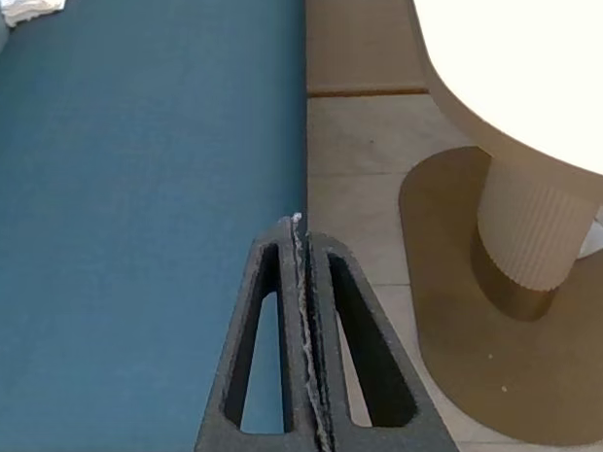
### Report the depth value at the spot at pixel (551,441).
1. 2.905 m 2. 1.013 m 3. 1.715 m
2

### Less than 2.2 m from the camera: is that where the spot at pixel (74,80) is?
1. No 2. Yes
2

